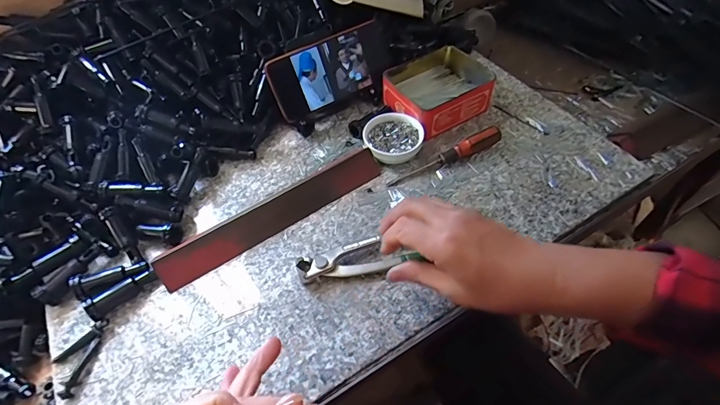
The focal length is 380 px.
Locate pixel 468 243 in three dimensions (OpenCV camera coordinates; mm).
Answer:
(78, 29, 270)

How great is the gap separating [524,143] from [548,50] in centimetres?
25.7

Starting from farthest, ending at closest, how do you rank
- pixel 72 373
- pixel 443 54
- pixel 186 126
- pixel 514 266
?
pixel 443 54 > pixel 186 126 > pixel 72 373 > pixel 514 266

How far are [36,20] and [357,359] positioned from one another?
1.939 ft

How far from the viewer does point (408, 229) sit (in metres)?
0.293

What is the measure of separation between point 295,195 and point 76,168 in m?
0.248

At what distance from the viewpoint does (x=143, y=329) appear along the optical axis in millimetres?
360

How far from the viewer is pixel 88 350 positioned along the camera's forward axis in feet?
1.140

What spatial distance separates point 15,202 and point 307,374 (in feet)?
1.174

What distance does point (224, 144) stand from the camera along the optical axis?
19.30 inches

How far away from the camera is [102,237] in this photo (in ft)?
1.321

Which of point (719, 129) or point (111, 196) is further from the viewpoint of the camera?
point (719, 129)

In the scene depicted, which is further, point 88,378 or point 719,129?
point 719,129

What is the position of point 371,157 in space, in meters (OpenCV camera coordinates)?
(0.014, -0.054, 0.459)

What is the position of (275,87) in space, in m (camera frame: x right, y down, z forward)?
(-0.105, -0.143, 0.472)

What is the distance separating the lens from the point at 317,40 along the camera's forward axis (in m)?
0.490

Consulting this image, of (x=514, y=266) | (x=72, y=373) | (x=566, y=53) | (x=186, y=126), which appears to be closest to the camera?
(x=514, y=266)

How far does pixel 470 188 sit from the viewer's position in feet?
1.456

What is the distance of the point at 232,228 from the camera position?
39.9cm

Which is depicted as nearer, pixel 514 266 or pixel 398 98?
pixel 514 266

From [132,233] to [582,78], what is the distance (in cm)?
67.2

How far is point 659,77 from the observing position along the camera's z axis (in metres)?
0.592

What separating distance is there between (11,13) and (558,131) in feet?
2.461
